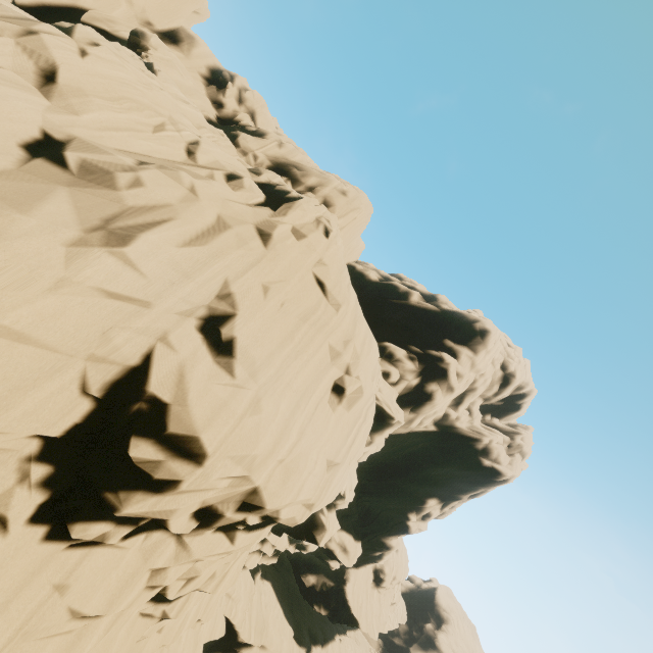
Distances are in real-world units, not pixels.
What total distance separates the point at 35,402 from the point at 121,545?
4745mm

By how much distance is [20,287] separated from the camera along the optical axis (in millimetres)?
6156

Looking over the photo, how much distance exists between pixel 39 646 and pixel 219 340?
824 centimetres

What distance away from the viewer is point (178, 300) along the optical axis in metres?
8.52

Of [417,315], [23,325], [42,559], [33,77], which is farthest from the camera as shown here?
[417,315]

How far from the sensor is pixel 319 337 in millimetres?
12320

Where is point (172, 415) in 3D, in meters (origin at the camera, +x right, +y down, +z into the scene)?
(-3.96, 2.30, 8.42)

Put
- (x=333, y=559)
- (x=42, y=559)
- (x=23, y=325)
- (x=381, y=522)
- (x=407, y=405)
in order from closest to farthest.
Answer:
1. (x=23, y=325)
2. (x=42, y=559)
3. (x=407, y=405)
4. (x=333, y=559)
5. (x=381, y=522)

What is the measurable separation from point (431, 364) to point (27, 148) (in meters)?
27.0

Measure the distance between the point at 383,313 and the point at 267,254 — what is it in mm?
21693

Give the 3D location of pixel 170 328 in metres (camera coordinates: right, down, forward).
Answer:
(-4.09, 0.04, 8.59)

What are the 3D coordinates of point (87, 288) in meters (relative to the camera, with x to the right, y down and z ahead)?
(-5.06, -0.81, 6.91)

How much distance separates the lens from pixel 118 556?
8.88 meters

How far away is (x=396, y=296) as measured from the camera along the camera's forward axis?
31.5m

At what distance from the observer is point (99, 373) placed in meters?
7.94

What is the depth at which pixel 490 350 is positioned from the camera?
31.0 m

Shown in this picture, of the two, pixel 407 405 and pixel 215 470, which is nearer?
pixel 215 470

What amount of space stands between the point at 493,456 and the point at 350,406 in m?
27.1

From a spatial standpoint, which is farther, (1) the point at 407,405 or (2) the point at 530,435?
(2) the point at 530,435

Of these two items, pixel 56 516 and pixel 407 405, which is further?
pixel 407 405

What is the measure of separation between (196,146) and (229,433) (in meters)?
11.3

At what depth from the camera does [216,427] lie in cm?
886

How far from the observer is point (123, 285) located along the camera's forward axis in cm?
734
